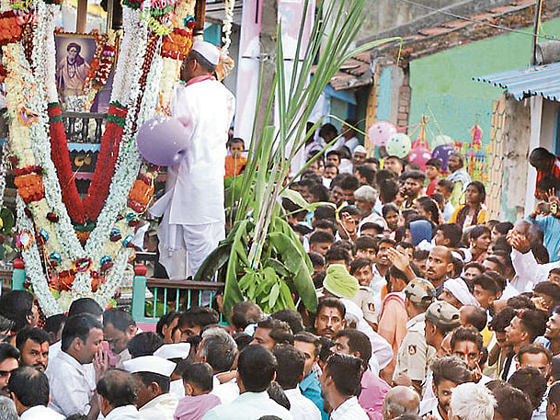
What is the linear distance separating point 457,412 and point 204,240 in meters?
5.12

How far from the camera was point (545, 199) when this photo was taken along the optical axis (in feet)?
46.2

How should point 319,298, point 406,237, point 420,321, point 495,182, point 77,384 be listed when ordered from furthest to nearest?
point 495,182
point 406,237
point 319,298
point 420,321
point 77,384

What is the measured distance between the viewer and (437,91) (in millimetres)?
21746

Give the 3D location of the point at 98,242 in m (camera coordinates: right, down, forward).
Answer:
(-1.23, 0.22, 10.17)

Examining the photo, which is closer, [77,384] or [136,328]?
[77,384]

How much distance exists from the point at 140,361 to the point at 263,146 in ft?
13.6

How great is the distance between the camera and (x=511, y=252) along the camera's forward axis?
10.7 m

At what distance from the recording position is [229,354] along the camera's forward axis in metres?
6.69

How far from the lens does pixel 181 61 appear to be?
35.1ft

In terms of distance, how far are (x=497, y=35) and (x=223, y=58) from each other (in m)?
10.5

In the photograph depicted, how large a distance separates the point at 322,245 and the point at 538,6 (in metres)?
7.85

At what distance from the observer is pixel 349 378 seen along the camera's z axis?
6203mm

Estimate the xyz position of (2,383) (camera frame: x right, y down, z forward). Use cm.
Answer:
(-118, 74, 637)

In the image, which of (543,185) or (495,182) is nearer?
(543,185)

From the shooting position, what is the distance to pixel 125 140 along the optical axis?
10.4 meters

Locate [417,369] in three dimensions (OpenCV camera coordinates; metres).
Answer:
(0.73, 0.85, 8.18)

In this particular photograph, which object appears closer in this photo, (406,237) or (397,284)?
(397,284)

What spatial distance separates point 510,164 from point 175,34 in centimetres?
787

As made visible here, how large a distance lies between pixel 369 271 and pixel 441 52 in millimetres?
11909

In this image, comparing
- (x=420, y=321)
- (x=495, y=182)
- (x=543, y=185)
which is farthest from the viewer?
(x=495, y=182)

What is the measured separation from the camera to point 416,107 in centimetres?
2195

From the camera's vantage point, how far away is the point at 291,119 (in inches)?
408
